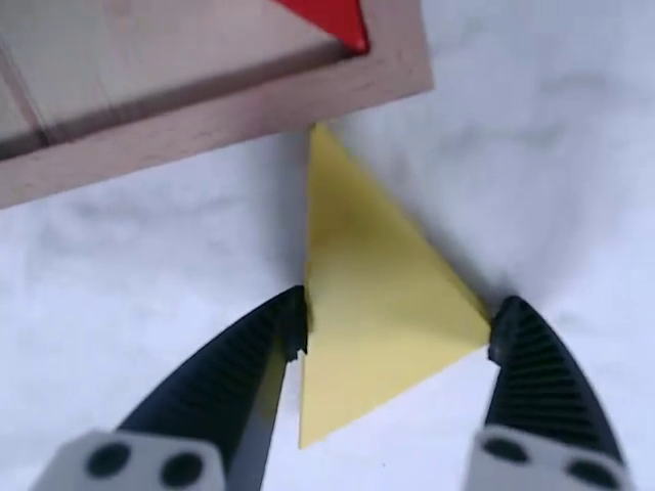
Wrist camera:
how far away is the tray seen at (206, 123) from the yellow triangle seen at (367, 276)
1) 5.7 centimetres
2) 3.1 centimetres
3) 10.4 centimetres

1)

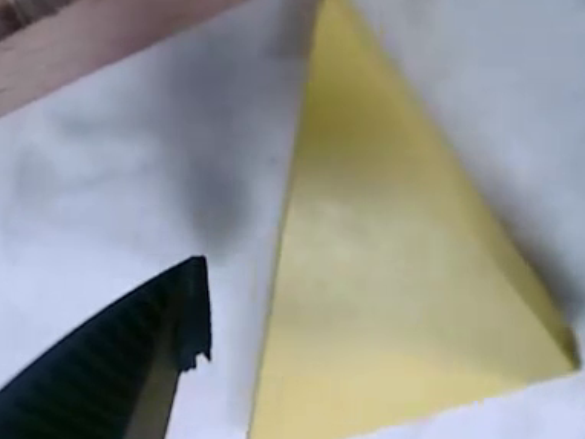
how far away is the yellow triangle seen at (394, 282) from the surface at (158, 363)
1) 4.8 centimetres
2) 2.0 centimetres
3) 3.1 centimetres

1)

